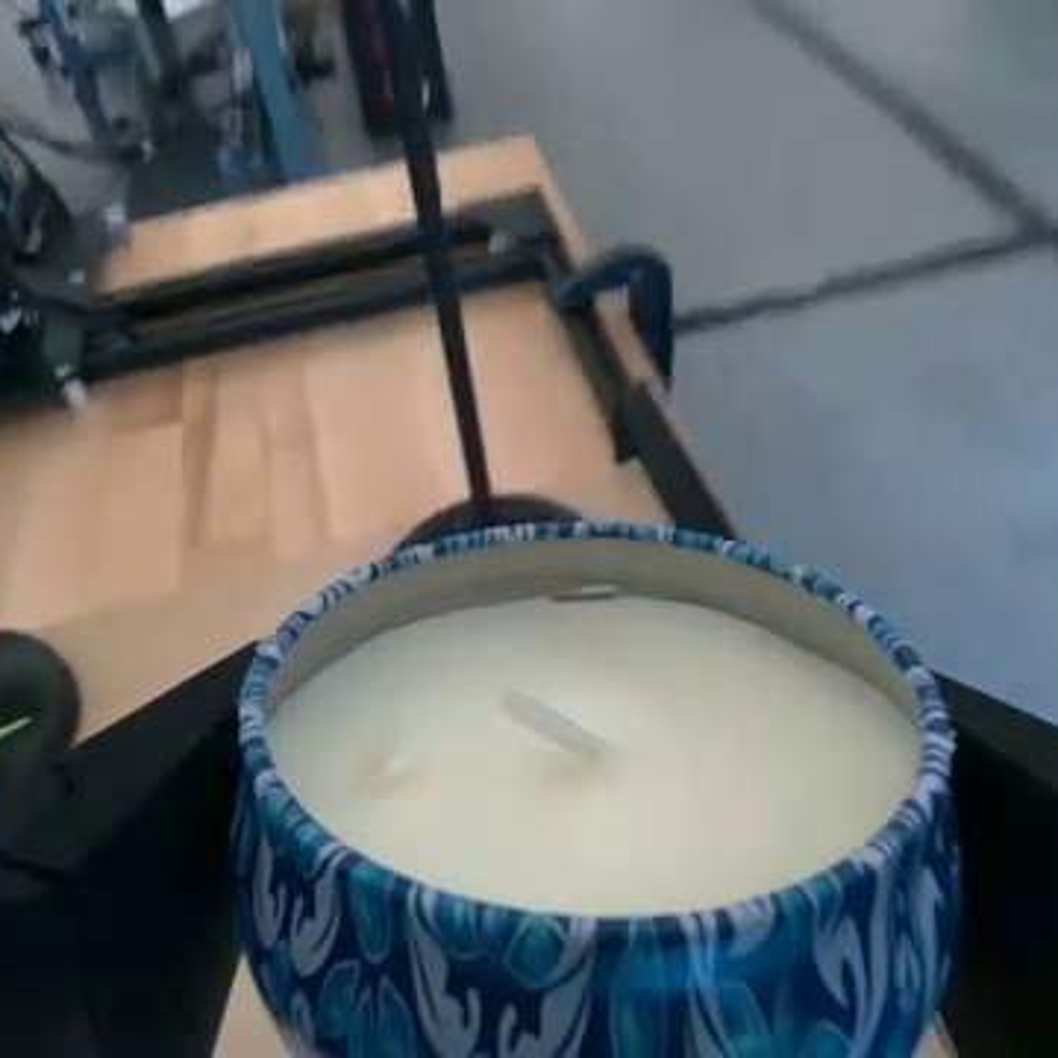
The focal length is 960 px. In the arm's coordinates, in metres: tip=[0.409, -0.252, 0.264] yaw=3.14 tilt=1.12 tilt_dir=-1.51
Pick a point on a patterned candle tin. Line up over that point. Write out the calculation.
Patterned candle tin: at (592, 777)
Going straight down, the gripper lands at: (576, 688)
Offset right in the image ≈ 0.001 m
Offset up in the image ≈ -0.021 m
Image right, in the arm's axes = (cos(yaw), sin(yaw)) = (cos(3.14), sin(3.14)) = (-1.000, 0.002)
Image up, in the arm's axes = (-sin(yaw), cos(yaw)) = (-0.002, -1.000)
Move = offset right × image right + offset up × image up = 0.001 × (-1.000, 0.002) + (-0.021) × (-0.002, -1.000) = (-0.001, 0.021) m
Target = tip + move = (0.409, -0.252) + (-0.001, 0.021) = (0.408, -0.231) m
Distance to move = √((-0.001)² + 0.021²) = 0.021 m
Lined up before the move (within 0.02 m)? 0.021 ≥ 0.02, so no
